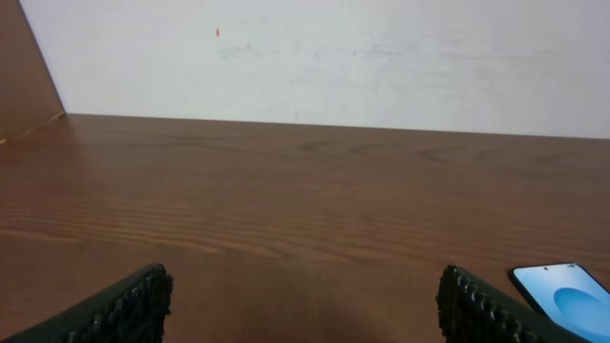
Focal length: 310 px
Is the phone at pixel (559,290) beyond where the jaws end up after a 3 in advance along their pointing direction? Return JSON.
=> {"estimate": true}
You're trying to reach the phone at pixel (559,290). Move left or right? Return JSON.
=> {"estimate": "right"}
